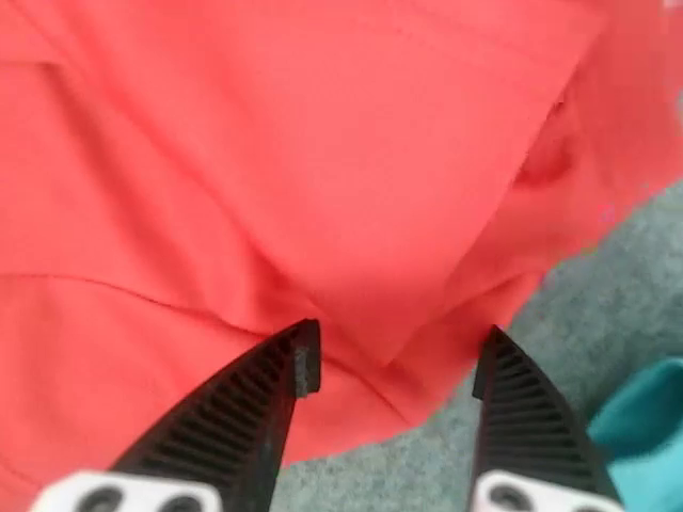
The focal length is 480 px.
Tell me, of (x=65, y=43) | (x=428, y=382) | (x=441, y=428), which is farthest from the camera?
(x=441, y=428)

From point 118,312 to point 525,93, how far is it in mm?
121

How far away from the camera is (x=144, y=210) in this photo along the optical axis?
12.3 centimetres

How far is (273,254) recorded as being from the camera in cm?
12.3

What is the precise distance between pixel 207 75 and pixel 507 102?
0.07 m

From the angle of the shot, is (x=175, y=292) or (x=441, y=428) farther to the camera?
(x=441, y=428)

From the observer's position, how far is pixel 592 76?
0.403 ft

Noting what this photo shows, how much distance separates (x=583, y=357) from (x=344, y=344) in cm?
7.7

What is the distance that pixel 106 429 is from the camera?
0.14 m

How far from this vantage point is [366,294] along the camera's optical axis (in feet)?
0.41

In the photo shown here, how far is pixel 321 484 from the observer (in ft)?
0.53

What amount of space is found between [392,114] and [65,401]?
0.12m

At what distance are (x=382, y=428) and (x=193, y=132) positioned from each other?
3.74 inches

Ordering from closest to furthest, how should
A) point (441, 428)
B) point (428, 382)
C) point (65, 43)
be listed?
1. point (65, 43)
2. point (428, 382)
3. point (441, 428)

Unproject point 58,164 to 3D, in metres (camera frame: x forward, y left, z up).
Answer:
(0.118, 0.071, 0.022)

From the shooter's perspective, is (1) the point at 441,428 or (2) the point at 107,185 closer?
(2) the point at 107,185

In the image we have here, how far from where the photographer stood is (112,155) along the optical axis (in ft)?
0.39

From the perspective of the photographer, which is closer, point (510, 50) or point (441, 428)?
point (510, 50)

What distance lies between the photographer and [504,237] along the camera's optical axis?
0.12 m

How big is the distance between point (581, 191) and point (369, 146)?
5.8 centimetres

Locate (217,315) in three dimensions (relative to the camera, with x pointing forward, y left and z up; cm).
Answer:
(13.0, 3.6, -1.6)

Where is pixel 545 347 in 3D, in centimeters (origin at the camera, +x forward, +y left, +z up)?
(14.9, -6.0, -2.8)

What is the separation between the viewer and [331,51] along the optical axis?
0.12 meters
